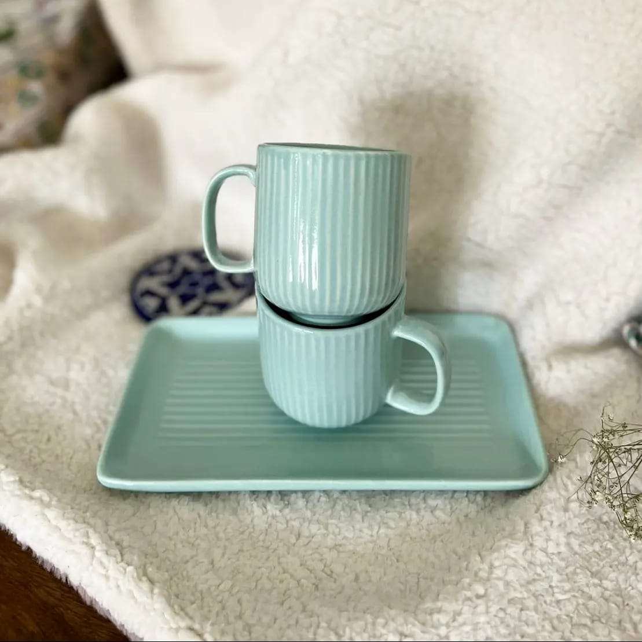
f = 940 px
Depth-wise, which is further back, the blue and white patterned plate or the mint green tray at (x=267, y=448)?
The blue and white patterned plate.
Depth-wise, which is further back, the spot at pixel (x=35, y=218) or the spot at pixel (x=591, y=9)?
The spot at pixel (x=35, y=218).
Depth-wise, which is further back, the lower mint green mug at (x=347, y=365) or the spot at pixel (x=48, y=169)?
The spot at pixel (x=48, y=169).
Estimate the camera's range to the spot at pixel (x=444, y=473). Answer in m.
0.506m.
Say how far the lower mint green mug at (x=347, y=365) is from the blue and white patterned plate at (x=187, y=287). Answer in m.
0.199m.
Kindly provide the distance between the spot at pixel (x=444, y=473) and the mint green tray at (x=267, y=448). Answer in m.
0.099m.
